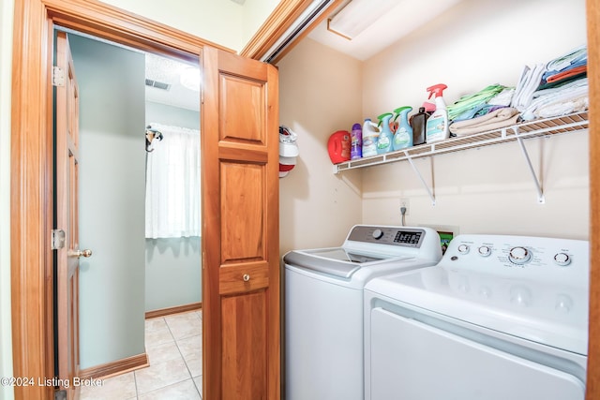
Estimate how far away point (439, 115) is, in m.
1.455
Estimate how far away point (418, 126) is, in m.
1.577
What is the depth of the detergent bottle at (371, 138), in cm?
183.9
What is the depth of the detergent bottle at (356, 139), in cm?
192.4
